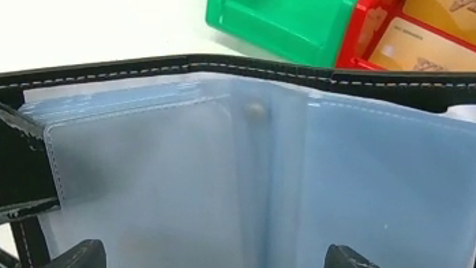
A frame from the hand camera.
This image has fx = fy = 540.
how far is the card holder @ (x=216, y=186) in front of gripper along the direction its pointing
In mm, please. Number only.
20
